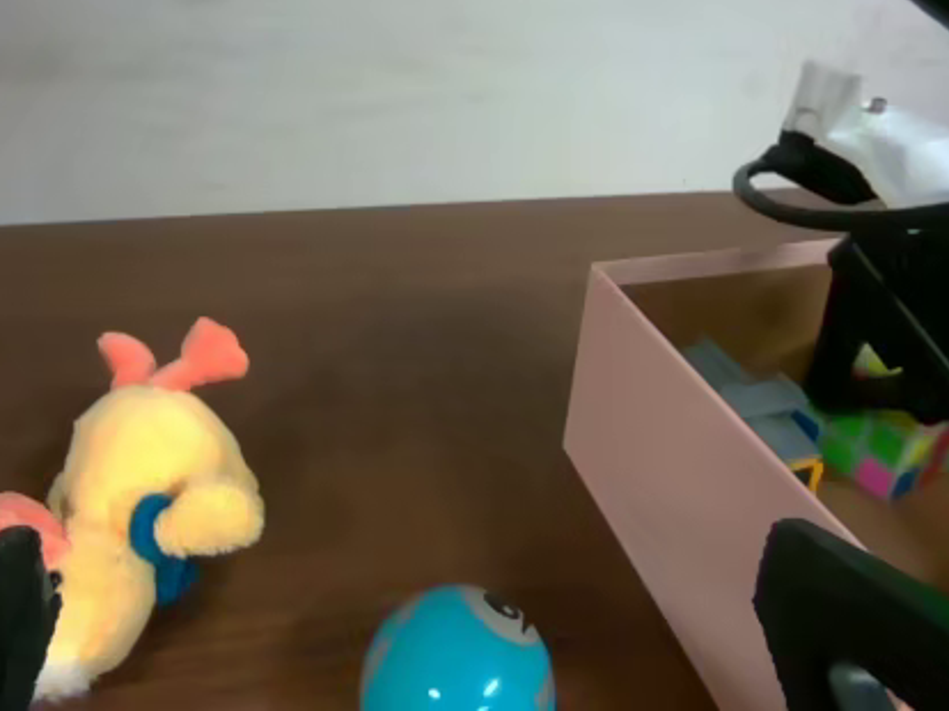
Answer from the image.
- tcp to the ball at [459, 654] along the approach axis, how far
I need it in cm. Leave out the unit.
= 7.2
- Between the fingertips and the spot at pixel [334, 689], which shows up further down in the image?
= The spot at pixel [334, 689].
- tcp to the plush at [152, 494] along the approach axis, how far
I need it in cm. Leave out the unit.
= 13.9
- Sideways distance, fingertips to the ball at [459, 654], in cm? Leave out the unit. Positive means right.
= +1.3
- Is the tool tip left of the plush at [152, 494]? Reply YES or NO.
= NO.
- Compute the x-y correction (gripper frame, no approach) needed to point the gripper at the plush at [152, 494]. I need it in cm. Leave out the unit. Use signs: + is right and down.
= [-9.4, +10.8]
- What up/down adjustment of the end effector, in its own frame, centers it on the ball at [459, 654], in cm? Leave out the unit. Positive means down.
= +10.8
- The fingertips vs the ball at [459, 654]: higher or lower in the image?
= Higher.
